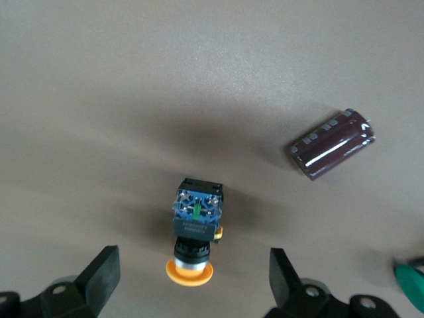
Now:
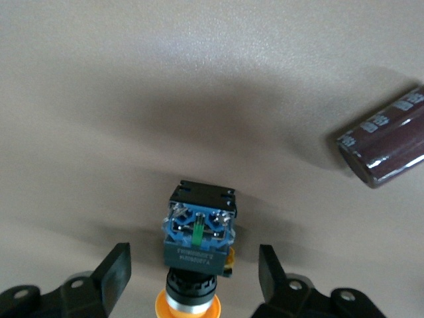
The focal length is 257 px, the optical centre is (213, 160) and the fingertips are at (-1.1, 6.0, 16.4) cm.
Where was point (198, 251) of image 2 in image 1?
[197, 224]
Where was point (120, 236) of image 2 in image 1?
[133, 212]
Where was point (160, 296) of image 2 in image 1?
[169, 261]
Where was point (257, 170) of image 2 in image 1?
[237, 169]
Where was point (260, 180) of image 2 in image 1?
[239, 176]
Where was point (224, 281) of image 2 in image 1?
[215, 246]
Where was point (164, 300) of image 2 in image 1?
[172, 261]
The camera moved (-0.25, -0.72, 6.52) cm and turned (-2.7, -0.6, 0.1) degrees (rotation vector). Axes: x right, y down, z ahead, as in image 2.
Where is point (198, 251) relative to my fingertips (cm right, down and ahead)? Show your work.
Same point in image 1: (197, 224)
Lens distortion: small
Corrected for the turn = (197, 224) rotated by (2.7, 0.6, -0.1) degrees = (200, 211)
Shift in y = 211 - 251 = -40 px
Pixels from centre = 211 - 160 = 51 px
Depth = (focal length × move down - pixels from centre × move ahead) / shift = (257 × (-0.72) - 51 × 6.52) / (-40) = (-185.04 - 332.52) / (-40) = -517.56 / (-40) = 12.9 cm
Right of the camera = (x - centre x) × depth / focal length = (198 - 213) × 12.9 / 257 = -0.8 cm
Down from the camera = (y - centre y) × depth / focal length = (251 - 160) × 12.9 / 257 = 4.6 cm
Offset = (right, down, depth) - fingertips = (-0.8, 4.6, 12.9) - (-1.1, 6.0, 16.4) = (0.3, -1.4, -3.5) cm
Between the fingers? maybe
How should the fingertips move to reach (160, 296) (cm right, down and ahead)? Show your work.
Same point in image 1: (169, 261)
Lens distortion: small
Corrected for the turn = (169, 261) rotated by (2.7, 0.6, -0.1) degrees = (173, 247)
Shift in y = 247 - 296 = -49 px
Pixels from centre = 247 - 160 = 87 px
Depth = (focal length × move down - pixels from centre × move ahead) / shift = (257 × (-0.72) - 87 × 6.52) / (-49) = (-185.04 - 567.24) / (-49) = -752.28 / (-49) = 15.4 cm
Right of the camera = (x - centre x) × depth / focal length = (160 - 213) × 15.4 / 257 = -3.2 cm
Down from the camera = (y - centre y) × depth / focal length = (296 - 160) × 15.4 / 257 = 8.1 cm
Offset = (right, down, depth) - fingertips = (-3.2, 8.1, 15.4) - (-1.1, 6.0, 16.4) = (-2.1, 2.1, -1.0) cm
Between the fingers? no
